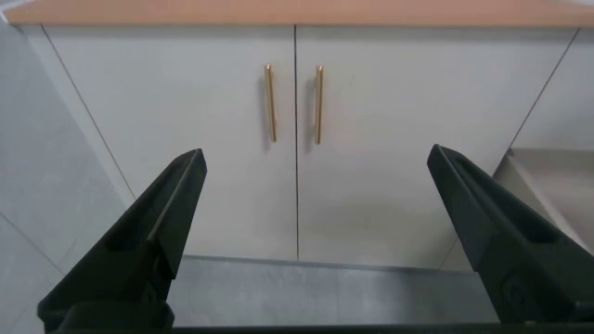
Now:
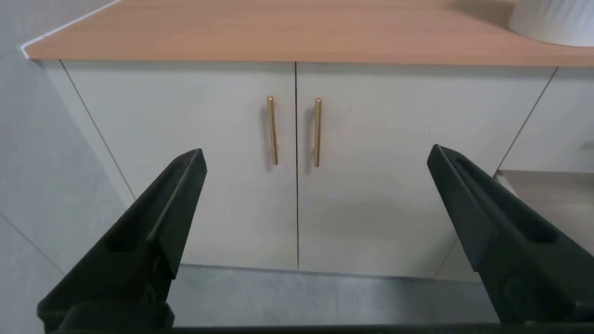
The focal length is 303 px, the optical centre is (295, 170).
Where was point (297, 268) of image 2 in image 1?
[297, 259]
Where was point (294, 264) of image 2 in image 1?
[294, 256]
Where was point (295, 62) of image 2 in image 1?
[295, 25]
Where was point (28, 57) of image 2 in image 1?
[7, 20]
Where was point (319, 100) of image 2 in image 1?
[320, 69]
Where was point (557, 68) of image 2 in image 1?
[578, 30]
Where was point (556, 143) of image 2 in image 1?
[573, 117]
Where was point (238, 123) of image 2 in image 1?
[234, 97]
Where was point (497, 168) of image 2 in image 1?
[509, 148]
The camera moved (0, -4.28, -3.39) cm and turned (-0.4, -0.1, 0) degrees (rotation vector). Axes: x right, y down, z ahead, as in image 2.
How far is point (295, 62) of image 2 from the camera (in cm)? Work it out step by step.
Same point in image 1: (295, 25)
Lens distortion: small
Corrected for the turn = (295, 25) rotated by (0.4, 0.1, 0) degrees = (296, 22)
Shift in y = 22 - 62 = -40 px
Pixels from centre = 22 - 170 = -148 px
Depth = (focal length · move down - pixels from centre · move ahead) / shift = (303 · (-4.28) - (-148) · (-3.39)) / (-40) = (-1296.84 - 501.72) / (-40) = -1798.56 / (-40) = 45.0 cm
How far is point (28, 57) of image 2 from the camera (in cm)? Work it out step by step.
Same point in image 1: (7, 20)
Lens distortion: small
Corrected for the turn = (7, 20) rotated by (0.4, 0.1, 0) degrees = (7, 18)
Shift in y = 18 - 57 = -39 px
Pixels from centre = 18 - 170 = -152 px
Depth = (focal length · move down - pixels from centre · move ahead) / shift = (303 · (-4.28) - (-152) · (-3.39)) / (-39) = (-1296.84 - 515.28) / (-39) = -1812.12 / (-39) = 46.5 cm
